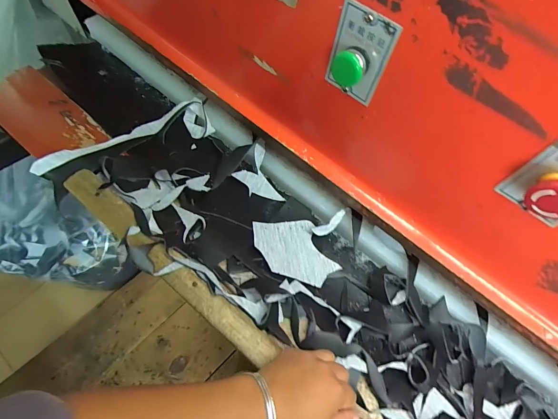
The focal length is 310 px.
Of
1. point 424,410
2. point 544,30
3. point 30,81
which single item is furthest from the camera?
point 30,81

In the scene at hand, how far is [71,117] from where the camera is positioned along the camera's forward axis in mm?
524

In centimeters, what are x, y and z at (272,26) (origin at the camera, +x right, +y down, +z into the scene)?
(-1.0, -28.4, 47.8)

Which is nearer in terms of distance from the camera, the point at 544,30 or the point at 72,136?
the point at 544,30

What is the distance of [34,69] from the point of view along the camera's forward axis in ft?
1.86

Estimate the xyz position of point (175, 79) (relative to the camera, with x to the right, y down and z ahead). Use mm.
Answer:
(-193, -242, 572)

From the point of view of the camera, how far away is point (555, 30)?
201 mm

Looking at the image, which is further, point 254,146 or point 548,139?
point 254,146

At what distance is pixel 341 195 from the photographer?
461 millimetres

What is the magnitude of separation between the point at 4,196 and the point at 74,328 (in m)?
0.59

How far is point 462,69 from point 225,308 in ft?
1.14

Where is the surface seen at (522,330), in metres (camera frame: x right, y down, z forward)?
(0.302, 0.150, 0.380)

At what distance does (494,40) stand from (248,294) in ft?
1.19

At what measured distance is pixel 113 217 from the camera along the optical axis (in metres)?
0.43

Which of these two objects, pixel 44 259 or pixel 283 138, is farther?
pixel 44 259

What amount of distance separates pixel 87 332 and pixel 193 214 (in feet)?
3.15

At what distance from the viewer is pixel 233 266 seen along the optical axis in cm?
44.7

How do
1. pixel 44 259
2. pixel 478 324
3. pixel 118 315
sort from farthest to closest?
pixel 118 315 → pixel 44 259 → pixel 478 324

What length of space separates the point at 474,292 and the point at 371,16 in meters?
0.34

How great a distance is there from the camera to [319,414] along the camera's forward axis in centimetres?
28.7

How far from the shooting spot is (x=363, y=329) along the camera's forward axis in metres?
0.43

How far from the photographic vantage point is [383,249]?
18.27 inches

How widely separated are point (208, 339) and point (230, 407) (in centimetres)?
102.0
